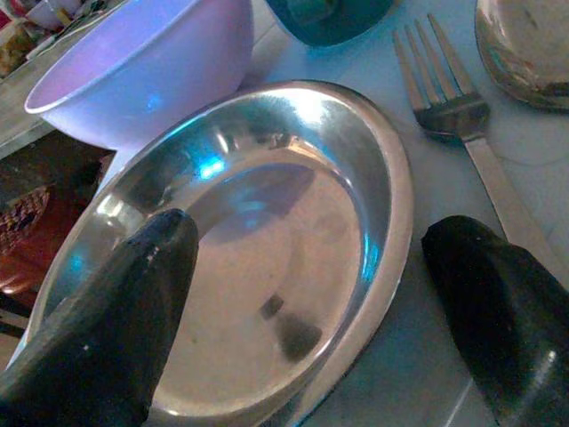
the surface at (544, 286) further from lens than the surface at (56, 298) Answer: no
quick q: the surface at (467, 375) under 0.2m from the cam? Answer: yes
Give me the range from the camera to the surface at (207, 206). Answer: 0.172m
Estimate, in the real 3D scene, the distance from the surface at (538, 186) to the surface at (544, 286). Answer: 0.047m
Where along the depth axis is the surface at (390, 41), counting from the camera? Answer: 0.170m
